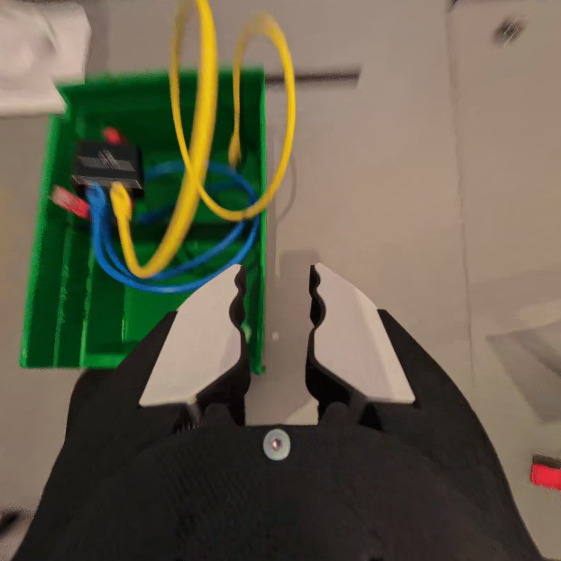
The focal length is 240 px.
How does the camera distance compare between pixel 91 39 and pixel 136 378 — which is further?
pixel 91 39

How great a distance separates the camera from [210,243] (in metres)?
0.306

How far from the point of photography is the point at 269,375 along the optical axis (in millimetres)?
286

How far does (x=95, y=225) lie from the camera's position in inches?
7.96

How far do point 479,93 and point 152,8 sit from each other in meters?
0.499

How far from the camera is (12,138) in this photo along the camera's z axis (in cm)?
35.2

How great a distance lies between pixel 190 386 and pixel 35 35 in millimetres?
611

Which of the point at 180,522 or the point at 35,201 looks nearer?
the point at 180,522

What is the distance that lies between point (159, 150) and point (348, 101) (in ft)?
0.869

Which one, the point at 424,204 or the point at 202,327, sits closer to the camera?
the point at 202,327

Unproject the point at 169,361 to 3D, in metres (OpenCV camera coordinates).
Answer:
(-0.035, 0.025, 0.073)

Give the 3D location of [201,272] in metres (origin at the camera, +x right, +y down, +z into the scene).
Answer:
(-0.102, -0.011, 0.303)

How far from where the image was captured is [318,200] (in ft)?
1.001

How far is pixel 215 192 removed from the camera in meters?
0.315

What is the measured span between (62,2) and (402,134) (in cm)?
56.9

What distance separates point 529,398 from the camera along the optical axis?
287mm

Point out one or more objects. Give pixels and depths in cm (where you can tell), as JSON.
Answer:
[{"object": "green bin", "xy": [60, 288], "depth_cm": 23.4}, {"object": "yellow cord", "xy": [197, 136]}, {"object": "black switch", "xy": [107, 165], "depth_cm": 21.2}, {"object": "blue cord", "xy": [168, 289]}]

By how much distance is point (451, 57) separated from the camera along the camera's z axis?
1.035 feet
